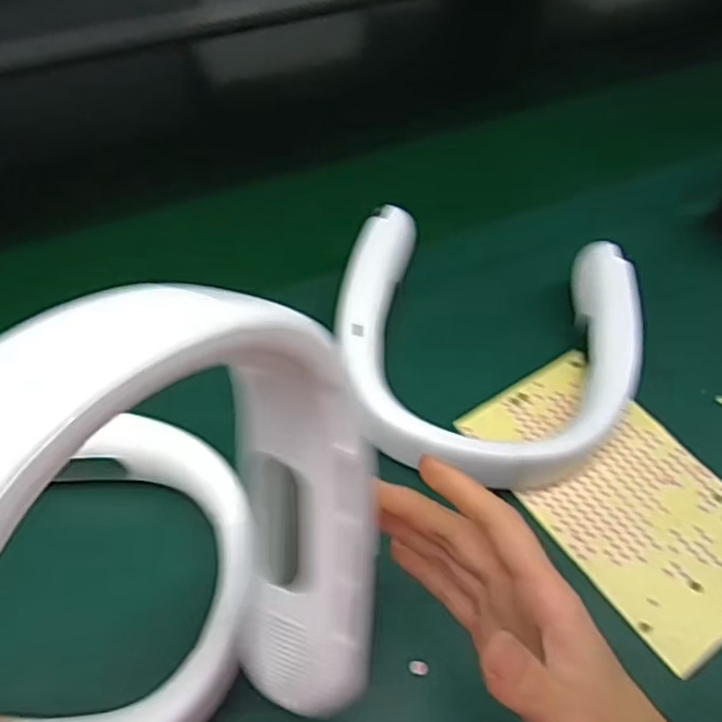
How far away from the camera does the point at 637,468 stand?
44.5cm

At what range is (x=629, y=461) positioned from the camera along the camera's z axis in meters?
0.45

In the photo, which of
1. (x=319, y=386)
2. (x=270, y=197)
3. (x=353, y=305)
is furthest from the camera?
(x=270, y=197)

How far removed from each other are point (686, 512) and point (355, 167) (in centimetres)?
42.1

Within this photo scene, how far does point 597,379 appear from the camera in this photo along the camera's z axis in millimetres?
442

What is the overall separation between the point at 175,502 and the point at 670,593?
288 millimetres

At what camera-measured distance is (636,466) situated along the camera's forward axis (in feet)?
1.46

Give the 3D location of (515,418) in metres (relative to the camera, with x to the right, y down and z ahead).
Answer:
(0.103, 0.038, 0.462)

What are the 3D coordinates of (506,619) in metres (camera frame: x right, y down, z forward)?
(0.062, 0.110, 0.295)

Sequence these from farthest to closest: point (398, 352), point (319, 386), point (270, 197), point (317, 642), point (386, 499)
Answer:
point (270, 197)
point (398, 352)
point (386, 499)
point (317, 642)
point (319, 386)

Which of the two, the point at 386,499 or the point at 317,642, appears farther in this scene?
the point at 386,499

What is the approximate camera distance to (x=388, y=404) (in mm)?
414

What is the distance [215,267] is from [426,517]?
0.49 metres

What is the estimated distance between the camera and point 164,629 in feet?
1.23

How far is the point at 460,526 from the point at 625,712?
3.61 inches

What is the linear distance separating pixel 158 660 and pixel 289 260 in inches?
16.73

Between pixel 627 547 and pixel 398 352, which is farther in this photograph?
pixel 398 352

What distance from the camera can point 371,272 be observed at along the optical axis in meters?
0.47

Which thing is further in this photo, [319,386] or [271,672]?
[271,672]

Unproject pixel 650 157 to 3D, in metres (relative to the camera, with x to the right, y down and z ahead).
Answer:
(0.251, -0.176, 0.601)

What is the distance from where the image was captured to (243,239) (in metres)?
0.71

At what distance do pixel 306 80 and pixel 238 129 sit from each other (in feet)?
0.78

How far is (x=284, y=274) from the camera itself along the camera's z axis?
2.307 ft
